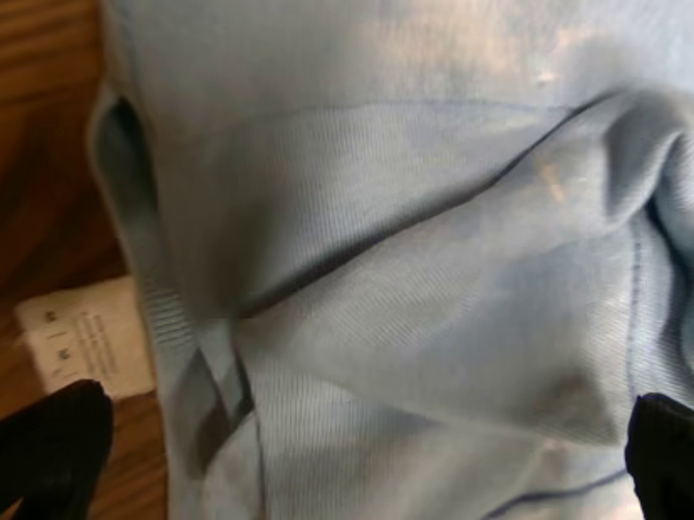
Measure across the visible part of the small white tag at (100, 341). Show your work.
Actual size ≈ 2.3 cm
Endpoints: (34, 357), (145, 332)
Apparent size = √((145 − 34)² + (357 − 332)²) = 114 px
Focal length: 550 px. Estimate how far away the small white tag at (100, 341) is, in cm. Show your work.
Distance = focal length × actual size / apparent size = 550 × 2.3 / 114 = 11.1 cm
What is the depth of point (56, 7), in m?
0.10
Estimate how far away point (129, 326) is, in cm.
11.7
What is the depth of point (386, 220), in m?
0.11
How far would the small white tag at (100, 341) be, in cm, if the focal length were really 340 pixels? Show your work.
Distance = focal length × actual size / apparent size = 340 × 2.3 / 114 = 6.9 cm
